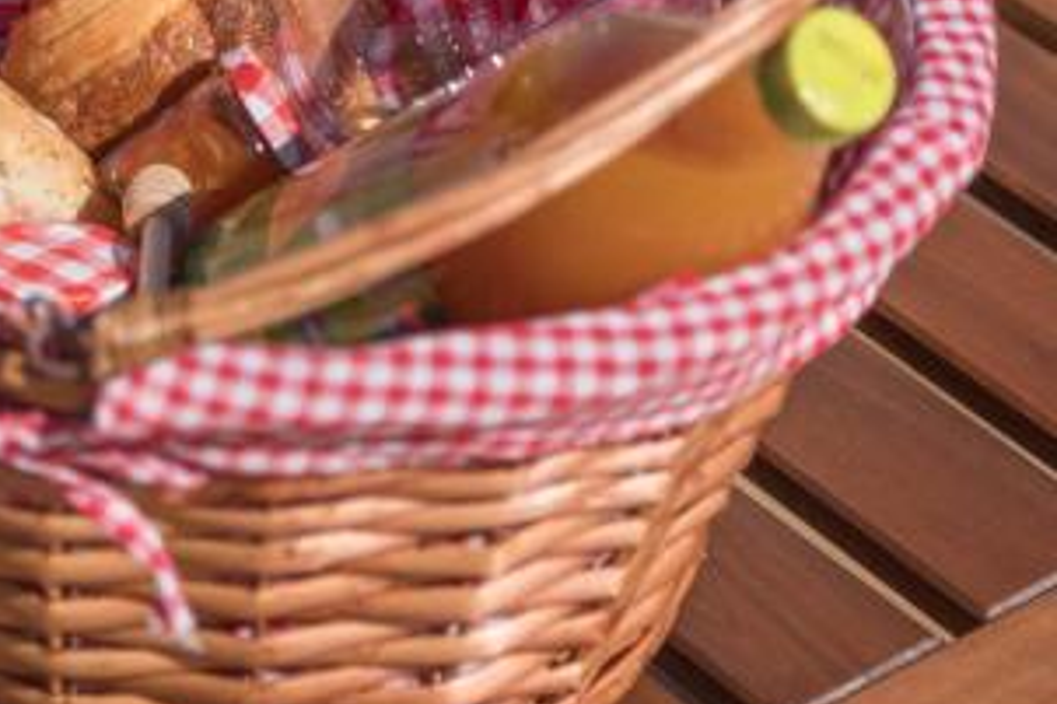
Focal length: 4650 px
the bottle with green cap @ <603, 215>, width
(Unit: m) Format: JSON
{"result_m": 0.07}
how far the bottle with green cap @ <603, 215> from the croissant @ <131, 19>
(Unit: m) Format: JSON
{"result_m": 0.26}
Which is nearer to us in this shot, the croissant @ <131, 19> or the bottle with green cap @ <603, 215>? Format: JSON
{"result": "bottle with green cap"}
